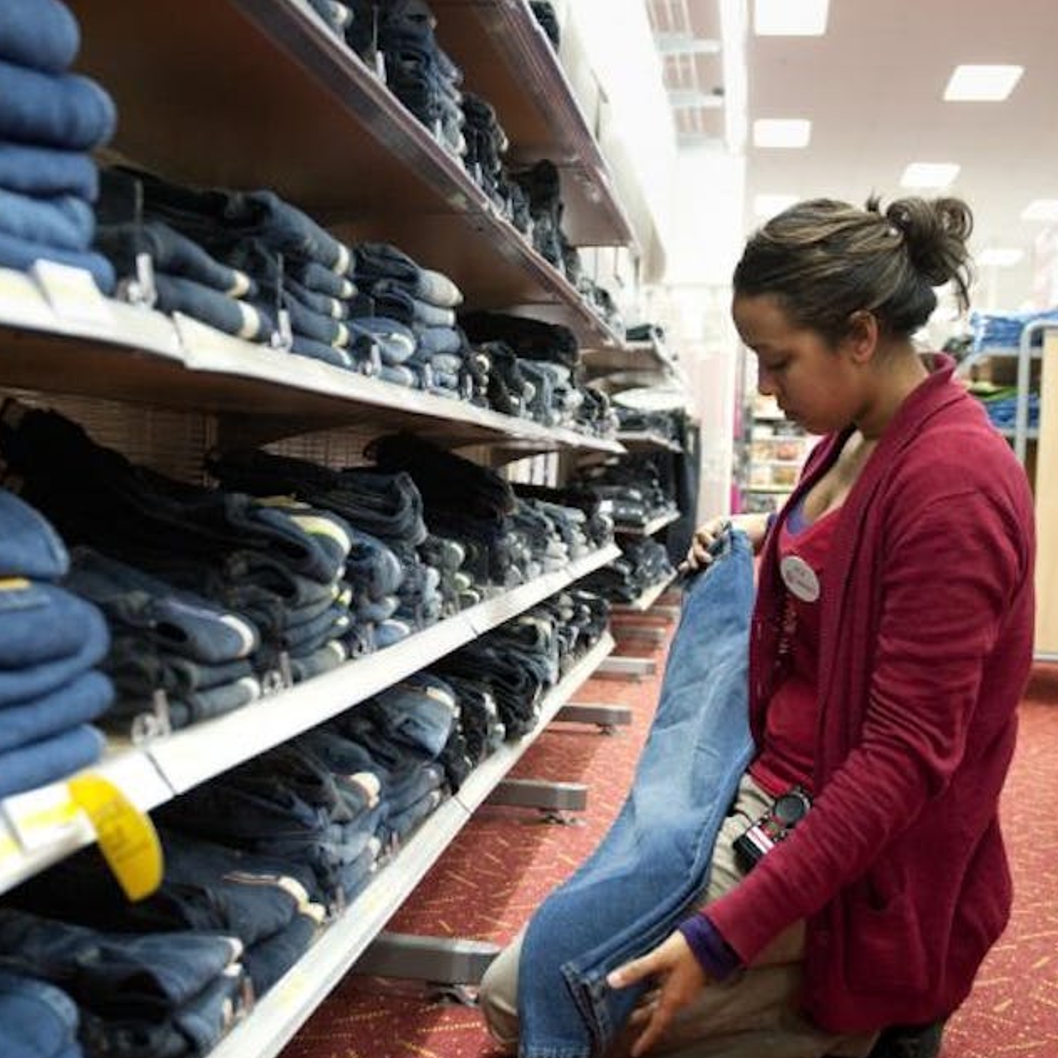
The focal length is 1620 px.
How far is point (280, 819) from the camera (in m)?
1.74
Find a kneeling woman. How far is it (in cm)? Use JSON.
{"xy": [854, 687], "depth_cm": 182.5}
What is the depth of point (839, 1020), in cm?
183.8
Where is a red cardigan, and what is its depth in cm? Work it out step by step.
Position in the image: (904, 722)
Endpoints: (861, 1027), (946, 360)
Span in pixels = √((946 − 861)² + (1027 − 360)²) = 672 px
True span ≈ 74.7 cm
Distance from the camera = focal length × true span / span in pixels = 1620 × 74.7 / 672 = 180.1 cm
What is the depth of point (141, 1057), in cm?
128.2
